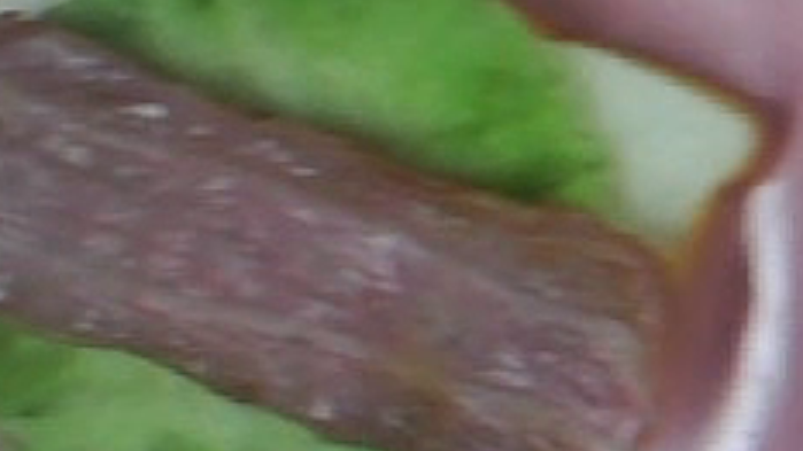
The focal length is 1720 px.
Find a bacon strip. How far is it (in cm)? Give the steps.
Position in the image: (249, 249)
Edges: (224, 394), (312, 125)
Size in pixels = √((312 - 224)² + (394 - 125)²) = 283 px
True size ≈ 4.6 cm
Distance from the camera = focal length · true size / size in pixels = 1720 · 4.6 / 283 = 28.0 cm
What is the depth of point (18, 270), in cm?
28.2
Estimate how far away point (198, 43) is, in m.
0.285
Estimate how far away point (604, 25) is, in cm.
29.5
